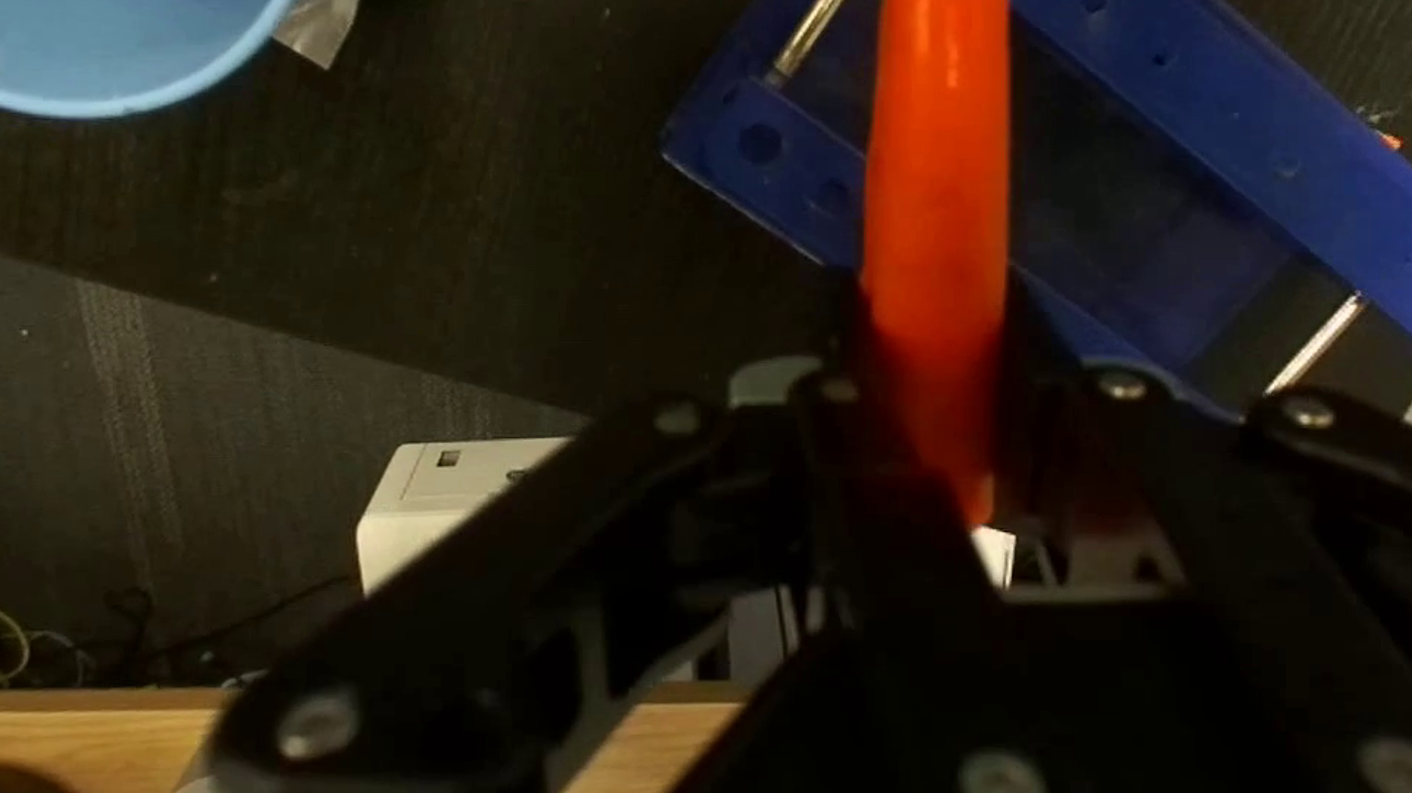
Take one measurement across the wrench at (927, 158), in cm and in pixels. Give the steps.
Real size ≈ 2.1 cm
Opposite edges: (867, 156), (1011, 161)
Size in pixels = √((1011 − 867)² + (161 − 156)²) = 144 px
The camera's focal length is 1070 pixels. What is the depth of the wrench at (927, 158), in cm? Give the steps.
Distance from the camera = focal length × real size ÷ size in pixels = 1070 × 2.1 ÷ 144 = 15.6 cm
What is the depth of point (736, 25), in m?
0.309
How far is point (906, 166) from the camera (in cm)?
15.4
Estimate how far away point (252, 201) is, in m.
0.329
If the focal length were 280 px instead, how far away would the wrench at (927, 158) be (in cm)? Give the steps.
Distance from the camera = focal length × real size ÷ size in pixels = 280 × 2.1 ÷ 144 = 4.1 cm
